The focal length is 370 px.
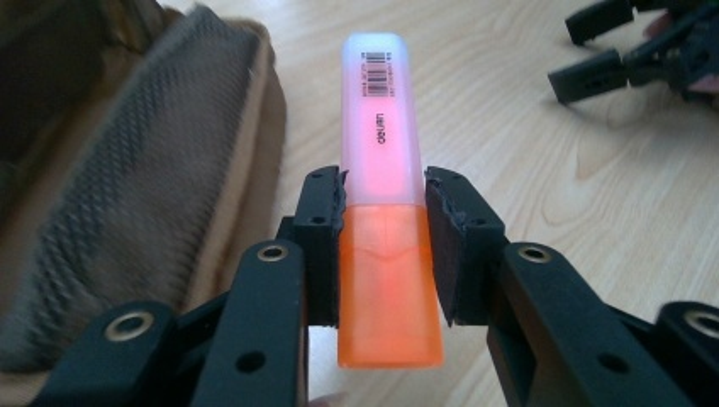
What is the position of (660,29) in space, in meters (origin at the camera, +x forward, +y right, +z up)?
(0.243, 0.200, 0.116)

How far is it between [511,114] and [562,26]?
5.59 inches

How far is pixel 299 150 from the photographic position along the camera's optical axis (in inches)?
8.61

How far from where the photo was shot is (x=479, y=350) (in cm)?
15.5

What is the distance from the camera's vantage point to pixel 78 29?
0.637 feet

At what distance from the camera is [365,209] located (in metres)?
0.10

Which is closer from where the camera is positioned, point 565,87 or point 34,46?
point 34,46

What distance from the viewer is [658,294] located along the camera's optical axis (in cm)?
17.3

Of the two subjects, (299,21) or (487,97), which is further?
(299,21)

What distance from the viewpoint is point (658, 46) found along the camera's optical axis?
0.20 meters

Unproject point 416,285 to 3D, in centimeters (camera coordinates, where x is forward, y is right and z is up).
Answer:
(8.8, 1.4, -2.0)

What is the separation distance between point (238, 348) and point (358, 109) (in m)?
0.07

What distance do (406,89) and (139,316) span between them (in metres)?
0.09

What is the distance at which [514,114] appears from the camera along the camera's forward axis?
0.25 m

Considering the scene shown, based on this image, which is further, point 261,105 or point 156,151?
point 261,105

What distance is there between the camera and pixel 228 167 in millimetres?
158

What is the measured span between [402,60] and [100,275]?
0.12 meters
